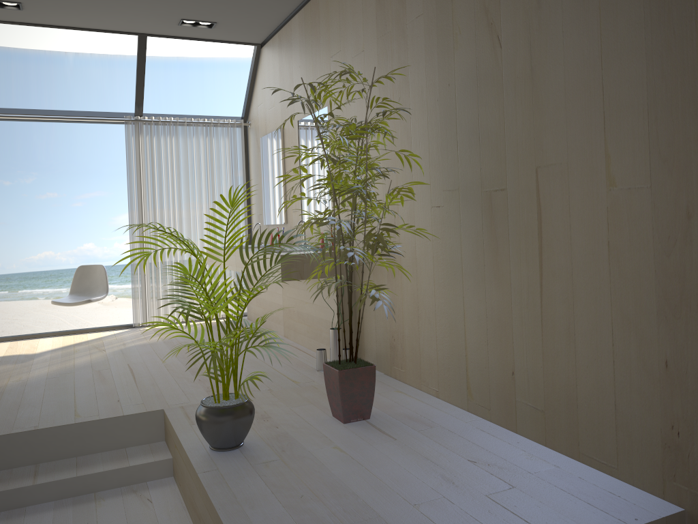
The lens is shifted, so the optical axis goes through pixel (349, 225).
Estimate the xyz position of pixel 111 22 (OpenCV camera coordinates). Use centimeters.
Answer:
(-202, -173, 514)

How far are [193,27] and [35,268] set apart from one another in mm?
11682

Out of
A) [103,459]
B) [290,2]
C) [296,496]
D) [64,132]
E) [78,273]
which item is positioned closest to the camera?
[296,496]

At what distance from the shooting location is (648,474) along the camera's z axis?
2075mm

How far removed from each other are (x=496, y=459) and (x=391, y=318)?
1396 mm

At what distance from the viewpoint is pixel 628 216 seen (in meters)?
2.11

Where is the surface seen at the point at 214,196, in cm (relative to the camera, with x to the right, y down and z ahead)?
(-140, -30, 626)

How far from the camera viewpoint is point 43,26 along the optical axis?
5134 millimetres

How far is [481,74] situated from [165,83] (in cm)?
1449

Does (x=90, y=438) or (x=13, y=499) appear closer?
(x=13, y=499)

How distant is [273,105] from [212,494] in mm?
4069

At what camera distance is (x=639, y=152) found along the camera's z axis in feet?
6.75

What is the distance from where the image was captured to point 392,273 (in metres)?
3.69

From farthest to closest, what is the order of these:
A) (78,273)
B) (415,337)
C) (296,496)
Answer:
(78,273)
(415,337)
(296,496)

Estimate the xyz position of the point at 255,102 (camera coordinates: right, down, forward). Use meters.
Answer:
(-0.96, -1.27, 6.20)

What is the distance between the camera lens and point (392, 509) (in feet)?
6.66

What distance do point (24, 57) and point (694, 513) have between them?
1648 cm

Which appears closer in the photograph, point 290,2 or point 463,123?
point 463,123

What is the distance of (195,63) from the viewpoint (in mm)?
16062

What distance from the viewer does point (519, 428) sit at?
2674mm

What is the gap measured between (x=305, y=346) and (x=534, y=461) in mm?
2601

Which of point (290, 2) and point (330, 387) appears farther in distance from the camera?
point (290, 2)

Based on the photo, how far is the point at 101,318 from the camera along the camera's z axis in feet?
50.5
